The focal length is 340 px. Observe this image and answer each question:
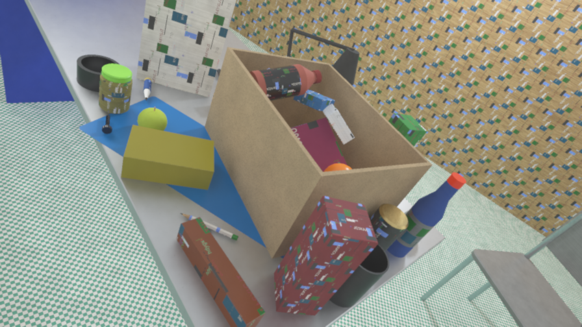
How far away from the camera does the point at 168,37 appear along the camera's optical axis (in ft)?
2.793

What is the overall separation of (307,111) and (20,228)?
1.297 metres

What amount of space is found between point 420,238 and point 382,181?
20.3 centimetres

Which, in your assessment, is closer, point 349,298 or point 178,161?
point 349,298

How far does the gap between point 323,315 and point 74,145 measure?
176.9 cm

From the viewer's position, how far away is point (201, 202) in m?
0.675

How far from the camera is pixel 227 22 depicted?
84.7 centimetres

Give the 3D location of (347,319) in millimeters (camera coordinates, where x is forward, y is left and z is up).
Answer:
(1661, -278, -765)

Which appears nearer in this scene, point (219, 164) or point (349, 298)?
point (349, 298)

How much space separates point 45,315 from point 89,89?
910mm

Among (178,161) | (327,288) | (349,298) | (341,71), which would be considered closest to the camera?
(327,288)

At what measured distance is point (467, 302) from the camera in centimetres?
207.0

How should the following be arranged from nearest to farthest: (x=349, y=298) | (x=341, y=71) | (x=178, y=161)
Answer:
(x=349, y=298) < (x=178, y=161) < (x=341, y=71)

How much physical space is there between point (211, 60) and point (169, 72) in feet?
0.389

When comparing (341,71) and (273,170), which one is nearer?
(273,170)

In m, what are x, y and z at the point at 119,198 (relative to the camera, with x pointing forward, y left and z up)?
(1.680, 0.848, -0.175)

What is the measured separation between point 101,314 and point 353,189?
1.184 metres

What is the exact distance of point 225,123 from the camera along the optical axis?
0.766 m

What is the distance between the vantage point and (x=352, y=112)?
847 mm

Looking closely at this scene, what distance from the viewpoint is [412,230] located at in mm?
726

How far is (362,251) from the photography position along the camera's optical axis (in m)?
0.472

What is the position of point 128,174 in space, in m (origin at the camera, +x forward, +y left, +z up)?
(0.643, 0.308, -0.020)

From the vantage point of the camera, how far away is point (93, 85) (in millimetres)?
795
